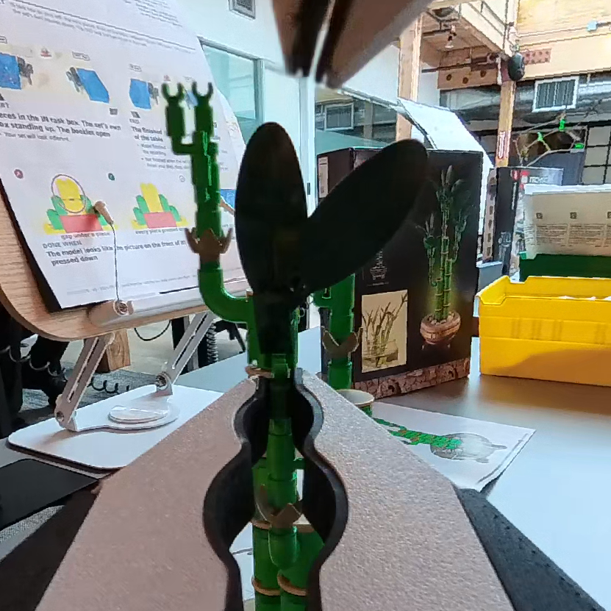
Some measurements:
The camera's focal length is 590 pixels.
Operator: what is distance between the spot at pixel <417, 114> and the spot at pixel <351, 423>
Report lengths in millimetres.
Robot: That's roughly 1725 mm.
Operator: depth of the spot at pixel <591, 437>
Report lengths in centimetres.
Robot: Close to 55 cm.
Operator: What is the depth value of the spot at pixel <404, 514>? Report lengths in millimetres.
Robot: The depth is 86 mm.
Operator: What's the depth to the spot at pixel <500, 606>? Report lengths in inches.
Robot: 3 in, roughly.
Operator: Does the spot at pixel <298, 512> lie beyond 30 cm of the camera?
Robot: Nope
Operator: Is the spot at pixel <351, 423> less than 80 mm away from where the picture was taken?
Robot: Nope
